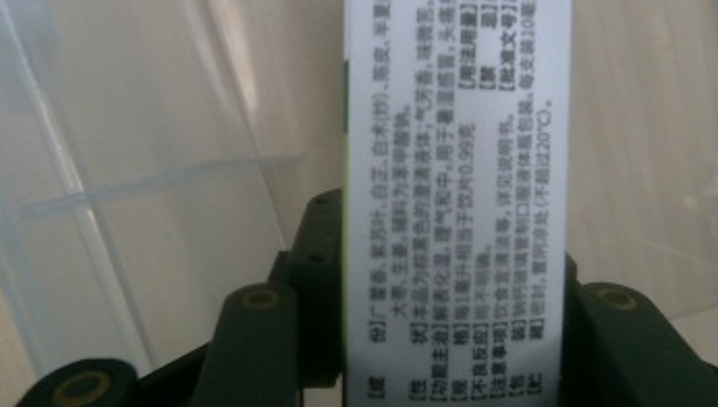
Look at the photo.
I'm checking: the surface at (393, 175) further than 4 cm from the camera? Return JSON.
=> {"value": true}
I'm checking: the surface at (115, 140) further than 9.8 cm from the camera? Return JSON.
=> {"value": true}
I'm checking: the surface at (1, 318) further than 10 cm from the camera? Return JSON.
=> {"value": true}
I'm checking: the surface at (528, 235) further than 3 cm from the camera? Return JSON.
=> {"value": true}
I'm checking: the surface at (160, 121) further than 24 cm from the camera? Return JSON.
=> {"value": false}
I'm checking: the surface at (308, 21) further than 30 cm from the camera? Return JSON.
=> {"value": false}
